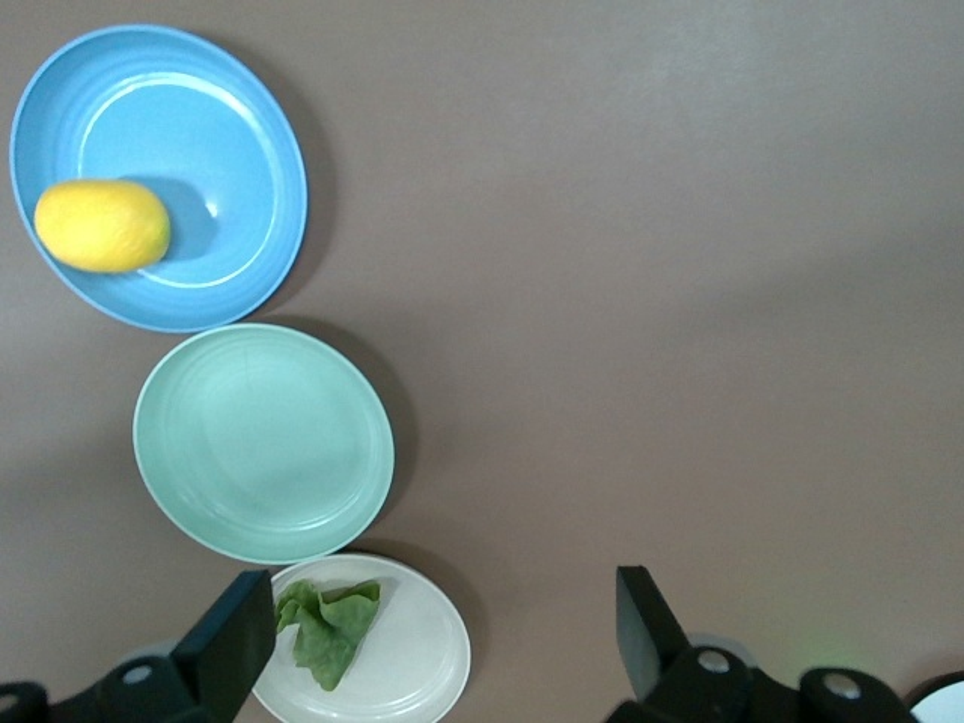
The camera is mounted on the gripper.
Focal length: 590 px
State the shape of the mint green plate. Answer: Round
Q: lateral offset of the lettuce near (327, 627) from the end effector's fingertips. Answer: The left/right displacement of the lettuce near (327, 627) relative to the tool tip is 0.118 metres left.
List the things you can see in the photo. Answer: A blue plate, a lemon, a mint green plate, a white plate, a green leaf, black gripper fingers and part of a pale object with a dark edge are in view on a plain surface.
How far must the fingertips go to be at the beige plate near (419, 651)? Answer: The beige plate near (419, 651) is located 0.397 metres from the end effector's fingertips.
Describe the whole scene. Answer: Three plates run in a diagonal line down the left side of a plain brownish-grey surface, with a lemon on the blue one, nothing on the mint green one and a leafy green piece on the white one. Black gripper fingers reach in from the bottom edge, and most of the right side of the surface is empty.
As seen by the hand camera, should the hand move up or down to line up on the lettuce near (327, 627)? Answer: To point right at the lettuce near (327, 627), the image-frame shift for the gripper is down.
